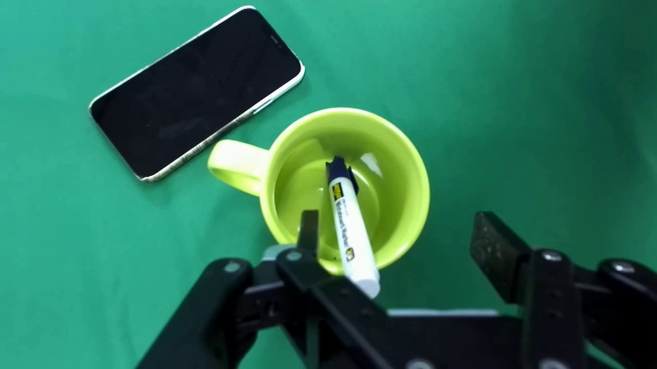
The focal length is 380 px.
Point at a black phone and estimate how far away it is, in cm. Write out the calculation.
Location: (198, 92)
Opposite edges: (115, 147), (278, 34)
Size in pixels = √((278 − 115)² + (147 − 34)²) = 198 px
Physical size ≈ 14.6 cm
Distance from the camera = focal length × physical size ÷ size in pixels = 380 × 14.6 ÷ 198 = 28.0 cm
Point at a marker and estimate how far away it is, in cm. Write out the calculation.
Location: (354, 230)
Opposite edges: (335, 231), (365, 224)
Size in pixels = √((365 − 335)² + (231 − 224)²) = 31 px
Physical size ≈ 1.5 cm
Distance from the camera = focal length × physical size ÷ size in pixels = 380 × 1.5 ÷ 31 = 18.4 cm
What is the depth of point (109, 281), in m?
0.253
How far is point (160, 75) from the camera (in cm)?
27.8
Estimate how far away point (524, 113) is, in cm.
30.9
